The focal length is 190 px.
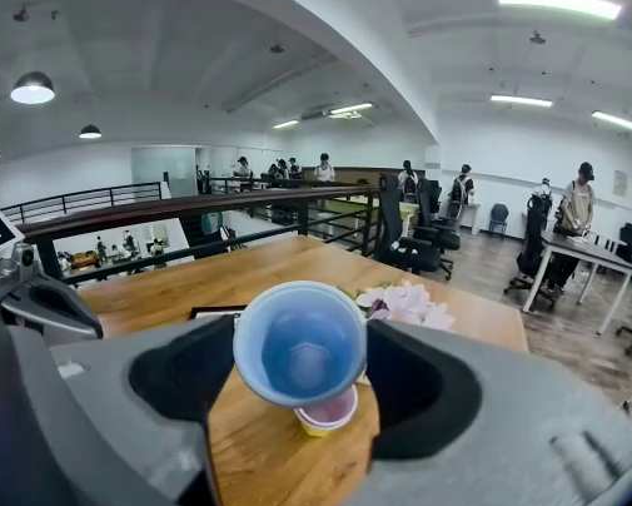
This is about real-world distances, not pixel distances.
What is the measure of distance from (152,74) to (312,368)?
530.3cm

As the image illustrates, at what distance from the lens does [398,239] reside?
185.7 centimetres

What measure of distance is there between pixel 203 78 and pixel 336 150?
433.5 cm

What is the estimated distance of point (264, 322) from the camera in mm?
107

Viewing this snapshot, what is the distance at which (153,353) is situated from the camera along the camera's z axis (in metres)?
0.042

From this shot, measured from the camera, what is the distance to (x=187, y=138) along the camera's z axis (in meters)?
3.936

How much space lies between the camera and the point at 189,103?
3519 millimetres

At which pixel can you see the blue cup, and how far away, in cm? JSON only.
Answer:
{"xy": [302, 348], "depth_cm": 11.5}

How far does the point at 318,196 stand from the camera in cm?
121.8

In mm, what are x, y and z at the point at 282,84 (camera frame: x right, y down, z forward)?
(-692, -3811, 3249)

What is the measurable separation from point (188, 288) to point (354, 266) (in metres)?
0.582

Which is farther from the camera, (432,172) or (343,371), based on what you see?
(432,172)

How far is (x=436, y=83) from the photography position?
2.779 m

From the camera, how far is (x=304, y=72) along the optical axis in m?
2.787

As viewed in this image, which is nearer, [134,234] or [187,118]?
[134,234]

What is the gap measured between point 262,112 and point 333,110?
244.0 cm

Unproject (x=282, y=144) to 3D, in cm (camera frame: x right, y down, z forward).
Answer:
(-108.6, -360.6, 558.5)

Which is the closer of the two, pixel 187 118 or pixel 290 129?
pixel 187 118

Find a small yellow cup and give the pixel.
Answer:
(328,413)
